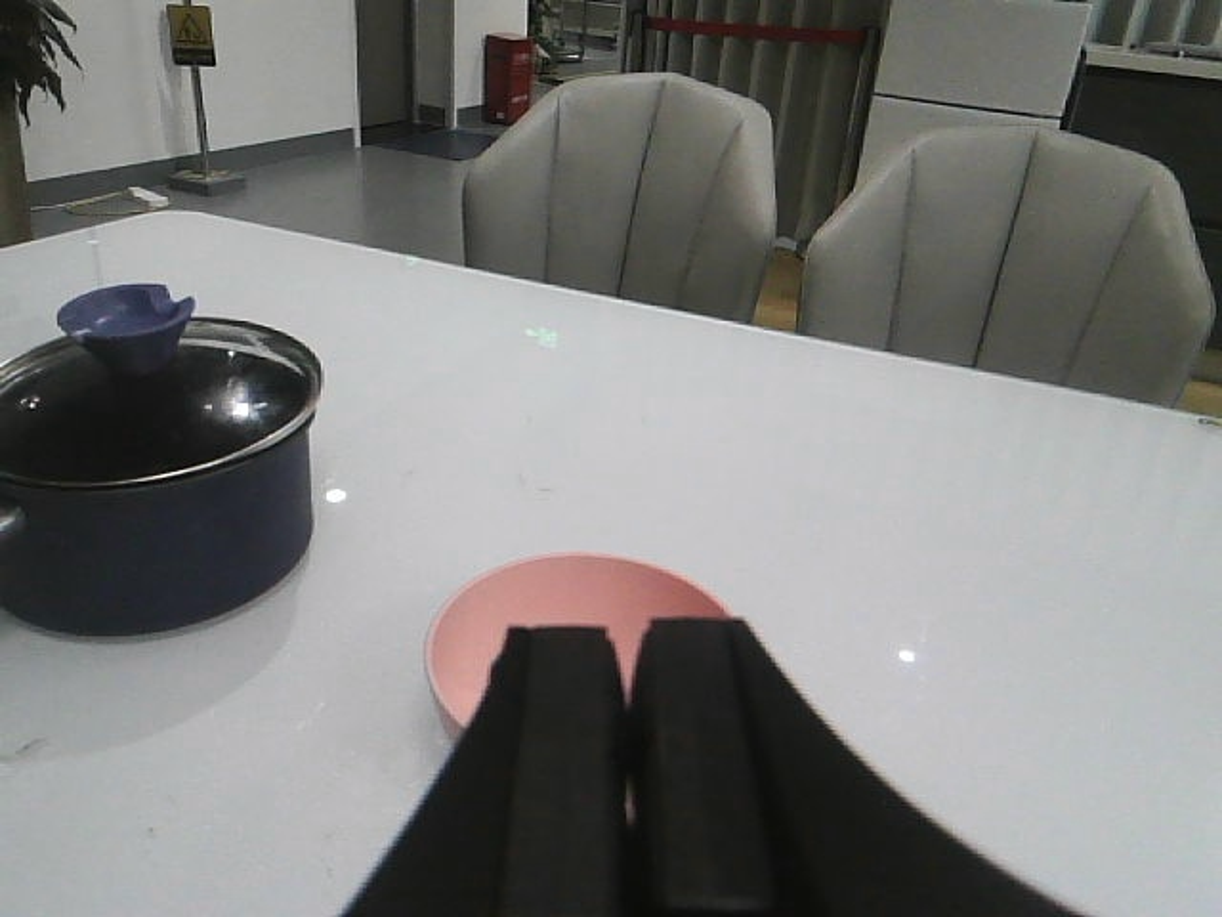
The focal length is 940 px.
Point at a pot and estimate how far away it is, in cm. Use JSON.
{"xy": [155, 459], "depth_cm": 43.2}
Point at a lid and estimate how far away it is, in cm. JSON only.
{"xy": [83, 425], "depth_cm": 44.6}
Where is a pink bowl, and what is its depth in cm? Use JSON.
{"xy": [617, 593], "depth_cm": 44.7}
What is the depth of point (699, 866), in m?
0.08
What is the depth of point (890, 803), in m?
0.07
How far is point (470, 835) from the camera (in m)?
0.07
